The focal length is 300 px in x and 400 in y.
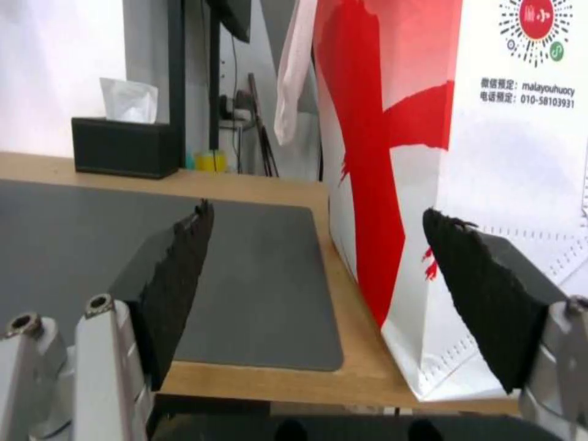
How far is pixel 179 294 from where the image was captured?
99mm

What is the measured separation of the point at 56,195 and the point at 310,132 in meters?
2.634

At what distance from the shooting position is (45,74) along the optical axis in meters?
0.798

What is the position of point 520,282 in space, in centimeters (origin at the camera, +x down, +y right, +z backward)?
(1.3, 6.4, -8.2)

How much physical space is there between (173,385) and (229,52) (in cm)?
249.1

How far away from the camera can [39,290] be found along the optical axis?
0.284 metres

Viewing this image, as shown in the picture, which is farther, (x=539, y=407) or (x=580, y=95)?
(x=580, y=95)

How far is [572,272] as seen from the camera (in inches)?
7.41

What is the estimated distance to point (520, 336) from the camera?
0.081 meters

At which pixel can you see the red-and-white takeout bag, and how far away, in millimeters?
[490,154], 181 millimeters

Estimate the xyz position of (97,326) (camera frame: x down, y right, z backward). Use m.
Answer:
(0.019, -0.047, -0.071)

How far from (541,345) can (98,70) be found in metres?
0.990

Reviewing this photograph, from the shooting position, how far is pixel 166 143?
0.722 meters

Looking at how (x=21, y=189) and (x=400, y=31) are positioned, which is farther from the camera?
(x=21, y=189)

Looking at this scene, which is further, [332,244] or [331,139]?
[332,244]

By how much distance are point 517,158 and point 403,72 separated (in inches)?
3.16

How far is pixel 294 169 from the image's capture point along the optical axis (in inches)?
121.75

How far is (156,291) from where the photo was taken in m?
0.085
